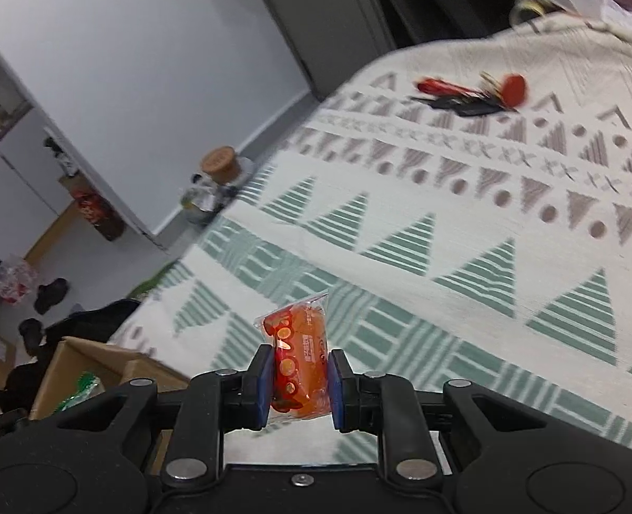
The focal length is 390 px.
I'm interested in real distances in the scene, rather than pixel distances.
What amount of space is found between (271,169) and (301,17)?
1.10 m

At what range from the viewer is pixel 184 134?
4.239 feet

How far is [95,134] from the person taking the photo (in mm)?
1083

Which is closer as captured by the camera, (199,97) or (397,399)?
(397,399)

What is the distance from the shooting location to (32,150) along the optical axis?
5.878ft

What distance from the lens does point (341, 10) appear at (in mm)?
1135

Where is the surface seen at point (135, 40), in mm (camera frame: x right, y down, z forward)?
(-585, -713, 1050)

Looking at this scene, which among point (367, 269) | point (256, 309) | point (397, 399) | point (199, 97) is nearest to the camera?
point (397, 399)

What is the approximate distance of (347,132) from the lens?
48.2cm

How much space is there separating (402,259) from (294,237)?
4.90 inches

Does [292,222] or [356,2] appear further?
[356,2]

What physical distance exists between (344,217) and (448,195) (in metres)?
0.11

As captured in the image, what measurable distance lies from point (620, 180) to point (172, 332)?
465 millimetres

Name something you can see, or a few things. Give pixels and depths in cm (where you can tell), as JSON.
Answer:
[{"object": "small orange-red snack packet", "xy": [299, 362], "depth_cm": 12.9}, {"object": "cardboard box", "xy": [91, 362]}, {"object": "patterned bedspread", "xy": [475, 241], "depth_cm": 30.1}]

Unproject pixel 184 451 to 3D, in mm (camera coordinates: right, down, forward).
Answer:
(-23, 34, 59)

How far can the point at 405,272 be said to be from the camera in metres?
0.31

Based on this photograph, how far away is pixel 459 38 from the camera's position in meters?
0.52

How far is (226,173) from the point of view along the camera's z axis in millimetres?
1286
